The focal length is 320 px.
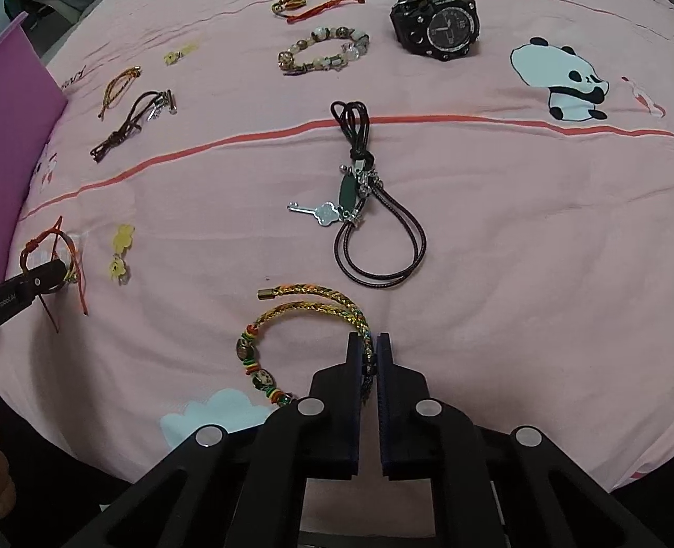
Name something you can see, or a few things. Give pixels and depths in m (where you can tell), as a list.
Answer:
- black watch [438, 27]: 0.172 m
- gold braided bracelet [313, 301]
- red cord bracelet [41, 245]
- bead bracelet [323, 51]
- key [327, 214]: 0.150 m

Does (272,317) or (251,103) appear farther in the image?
(251,103)

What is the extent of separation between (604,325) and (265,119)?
0.727 feet

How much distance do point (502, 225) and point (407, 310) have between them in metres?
0.062

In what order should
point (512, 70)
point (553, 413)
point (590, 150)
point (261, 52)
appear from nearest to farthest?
point (553, 413) → point (590, 150) → point (512, 70) → point (261, 52)

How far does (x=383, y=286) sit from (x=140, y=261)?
0.142 meters

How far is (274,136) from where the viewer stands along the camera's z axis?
0.569 feet

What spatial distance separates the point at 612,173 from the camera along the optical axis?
0.437 ft

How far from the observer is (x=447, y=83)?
0.171 m

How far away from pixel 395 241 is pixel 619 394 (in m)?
0.137

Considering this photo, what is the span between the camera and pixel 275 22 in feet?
0.755

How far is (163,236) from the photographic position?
0.168 metres

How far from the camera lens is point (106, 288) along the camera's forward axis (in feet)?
0.555

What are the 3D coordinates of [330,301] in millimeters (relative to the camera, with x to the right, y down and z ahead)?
(-3, 12, 139)

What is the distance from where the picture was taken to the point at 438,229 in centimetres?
14.0

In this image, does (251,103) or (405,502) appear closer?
(405,502)

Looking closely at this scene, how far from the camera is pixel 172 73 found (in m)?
0.232

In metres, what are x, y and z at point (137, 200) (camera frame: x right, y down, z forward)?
(-0.136, -0.049, 0.183)
